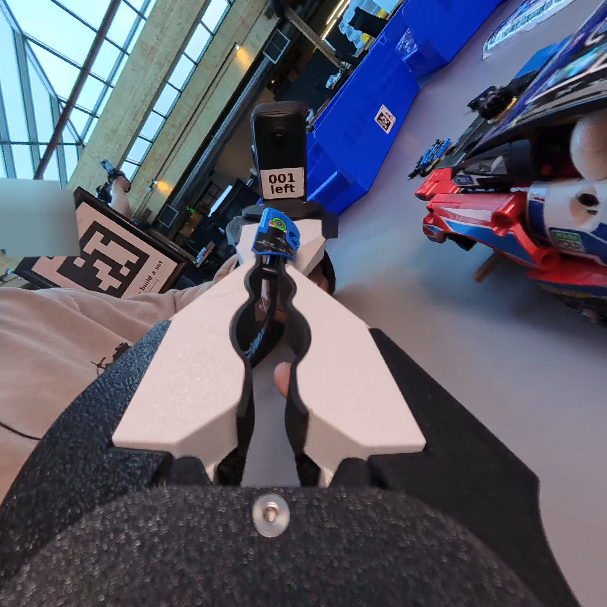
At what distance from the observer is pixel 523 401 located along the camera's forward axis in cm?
12.6

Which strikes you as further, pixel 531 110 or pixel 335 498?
pixel 531 110

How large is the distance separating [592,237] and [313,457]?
0.325ft

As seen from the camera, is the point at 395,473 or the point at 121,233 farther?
the point at 121,233

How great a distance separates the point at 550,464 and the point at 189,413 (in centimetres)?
11.0

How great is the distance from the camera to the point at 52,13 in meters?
4.351

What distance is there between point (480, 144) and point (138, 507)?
0.489 ft

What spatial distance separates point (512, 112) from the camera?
11.3 centimetres

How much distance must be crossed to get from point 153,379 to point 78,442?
19mm

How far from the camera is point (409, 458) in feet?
0.213

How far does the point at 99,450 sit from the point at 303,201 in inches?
11.02

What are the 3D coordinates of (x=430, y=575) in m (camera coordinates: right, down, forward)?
(0.017, 0.037, 0.047)

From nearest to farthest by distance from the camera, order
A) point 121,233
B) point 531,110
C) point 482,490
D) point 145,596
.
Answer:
1. point 145,596
2. point 482,490
3. point 531,110
4. point 121,233

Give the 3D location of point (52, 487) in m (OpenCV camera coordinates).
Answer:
(-0.045, 0.032, 0.053)

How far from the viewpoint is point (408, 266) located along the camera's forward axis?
241 mm

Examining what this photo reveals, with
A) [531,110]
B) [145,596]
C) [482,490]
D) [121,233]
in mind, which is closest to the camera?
[145,596]

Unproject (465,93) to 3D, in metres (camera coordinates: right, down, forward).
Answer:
(0.172, -0.232, 0.360)

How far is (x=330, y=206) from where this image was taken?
0.467m

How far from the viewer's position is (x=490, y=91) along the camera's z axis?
0.980ft

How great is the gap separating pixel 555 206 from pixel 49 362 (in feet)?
1.241

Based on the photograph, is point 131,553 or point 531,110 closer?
point 131,553

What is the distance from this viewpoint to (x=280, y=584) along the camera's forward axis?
0.044m

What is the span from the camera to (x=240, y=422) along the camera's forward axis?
7.1 cm
